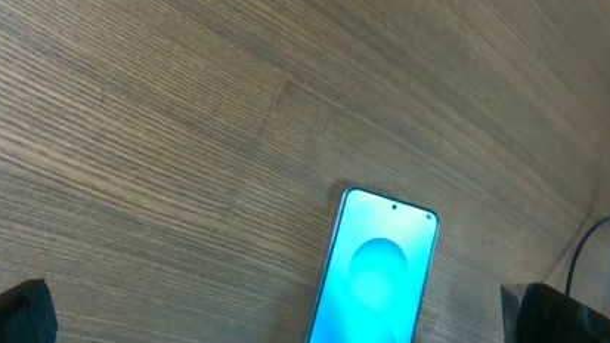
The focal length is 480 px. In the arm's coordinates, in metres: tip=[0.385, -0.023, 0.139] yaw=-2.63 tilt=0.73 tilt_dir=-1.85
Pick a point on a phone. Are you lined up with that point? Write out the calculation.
Phone: pixel (359, 337)
Where the gripper would land if lowered straight down: (115, 216)
Error right in the image ≈ 0.143 m
Error up in the image ≈ -0.082 m
Image right, in the arm's axes = (cos(yaw), sin(yaw)) = (cos(-2.63), sin(-2.63)) = (-0.872, -0.490)
Image up, in the arm's axes = (-sin(yaw), cos(yaw)) = (0.490, -0.872)
Move = error right × image right + error up × image up = 0.143 × (-0.872, -0.490) + (-0.082) × (0.490, -0.872) = (-0.165, 0.001) m
Goal = tip + move = (0.385, -0.023) + (-0.165, 0.001) = (0.220, -0.022) m
Distance to move = √((-0.165)² + 0.001²) = 0.165 m
Lined up (within 0.02 m)? 0.165 ≥ 0.02, so no
